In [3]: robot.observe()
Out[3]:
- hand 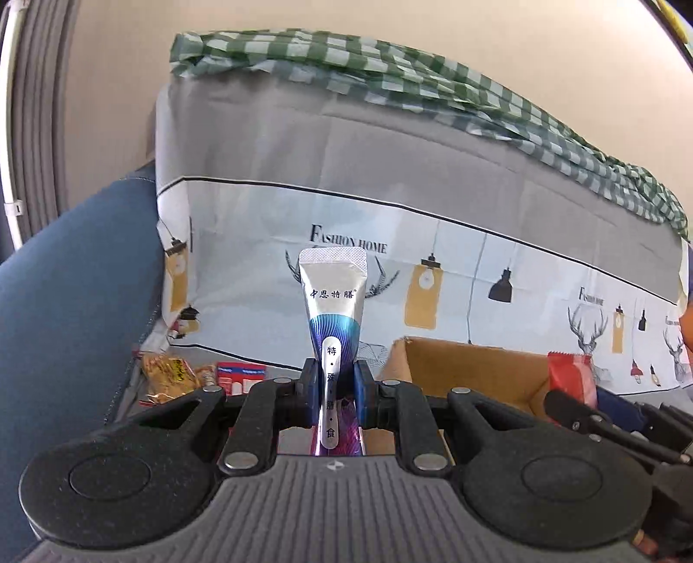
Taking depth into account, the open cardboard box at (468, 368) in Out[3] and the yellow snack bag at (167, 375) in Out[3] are 14.3in apart.
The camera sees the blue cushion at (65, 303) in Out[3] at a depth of 8.7in.
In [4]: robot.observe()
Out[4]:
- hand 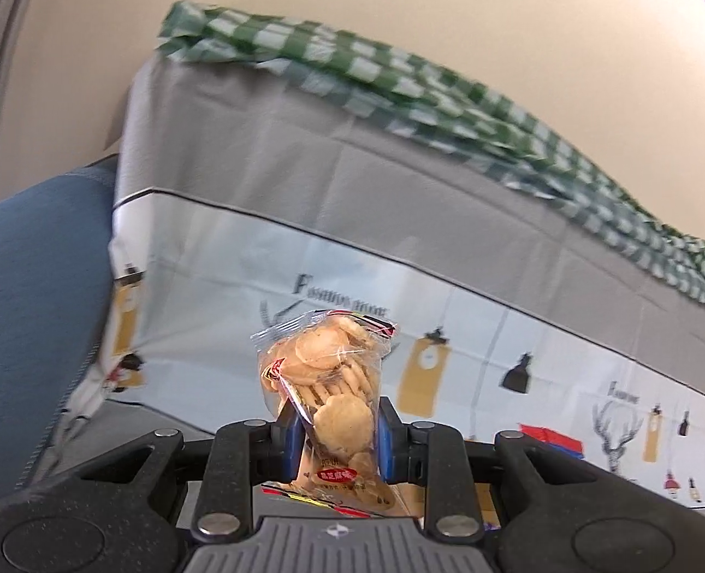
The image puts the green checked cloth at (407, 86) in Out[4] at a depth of 18.5in.
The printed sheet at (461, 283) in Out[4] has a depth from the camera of 22.6in.
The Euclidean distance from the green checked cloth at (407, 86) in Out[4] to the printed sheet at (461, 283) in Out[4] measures 11.2in.
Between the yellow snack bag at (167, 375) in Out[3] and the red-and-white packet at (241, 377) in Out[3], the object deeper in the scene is the red-and-white packet.
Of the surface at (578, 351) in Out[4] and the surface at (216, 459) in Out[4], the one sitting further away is the surface at (578, 351) in Out[4].
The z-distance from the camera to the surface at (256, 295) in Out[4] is 20.1in.
